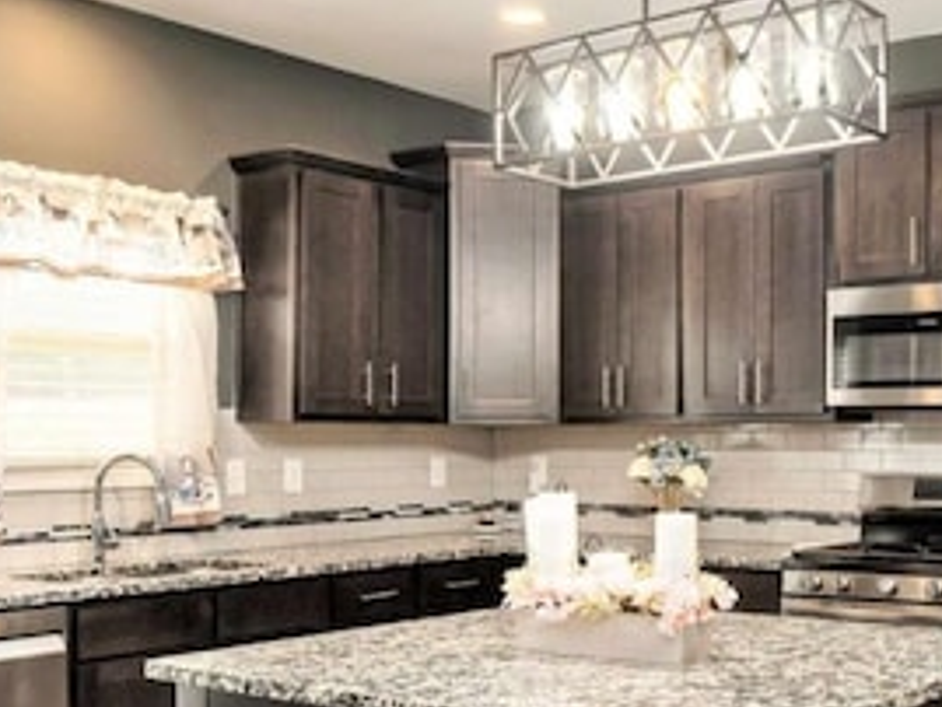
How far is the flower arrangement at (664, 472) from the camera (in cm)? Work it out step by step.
Opposite edges: (626, 472), (710, 472)
Physical span ≈ 16.6 cm
Apparent span = 710 − 626 = 84 px
Focal length ≈ 1400 px
Distance = focal length × physical span / apparent span = 1400 × 16.6 / 84 = 276.7 cm
